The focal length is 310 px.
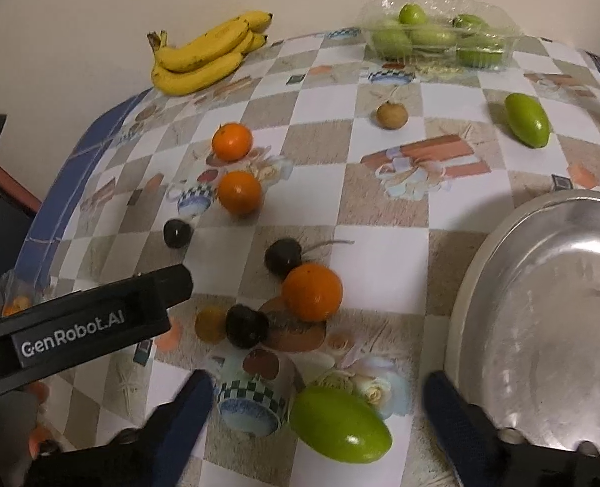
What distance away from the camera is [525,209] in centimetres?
15.0

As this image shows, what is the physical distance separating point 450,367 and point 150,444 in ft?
0.43

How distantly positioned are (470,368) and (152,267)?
0.28 m

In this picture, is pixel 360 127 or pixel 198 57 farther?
pixel 198 57

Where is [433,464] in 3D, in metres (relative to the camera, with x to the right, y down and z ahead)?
(0.075, 0.122, 0.127)

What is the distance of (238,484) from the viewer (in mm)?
153

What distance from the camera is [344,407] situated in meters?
0.14

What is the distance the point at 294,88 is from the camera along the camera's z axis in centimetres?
33.8

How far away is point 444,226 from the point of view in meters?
0.20

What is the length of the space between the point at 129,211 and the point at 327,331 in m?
0.29

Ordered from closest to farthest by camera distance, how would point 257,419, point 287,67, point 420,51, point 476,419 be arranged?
point 476,419, point 257,419, point 420,51, point 287,67

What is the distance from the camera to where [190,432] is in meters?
0.08

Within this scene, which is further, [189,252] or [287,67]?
[287,67]

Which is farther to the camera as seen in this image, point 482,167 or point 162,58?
point 162,58

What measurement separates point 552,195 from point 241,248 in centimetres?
23.4

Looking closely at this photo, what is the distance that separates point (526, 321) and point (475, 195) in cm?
9.8

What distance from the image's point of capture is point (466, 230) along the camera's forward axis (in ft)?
0.62

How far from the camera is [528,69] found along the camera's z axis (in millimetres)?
253

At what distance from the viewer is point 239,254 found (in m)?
0.24

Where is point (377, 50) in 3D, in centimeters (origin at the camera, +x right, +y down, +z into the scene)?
(8.7, -23.6, 30.6)

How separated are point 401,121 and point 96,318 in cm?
25.5

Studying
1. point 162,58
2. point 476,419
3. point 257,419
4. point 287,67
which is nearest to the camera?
point 476,419

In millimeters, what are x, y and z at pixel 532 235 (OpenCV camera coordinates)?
(141, -11, 149)
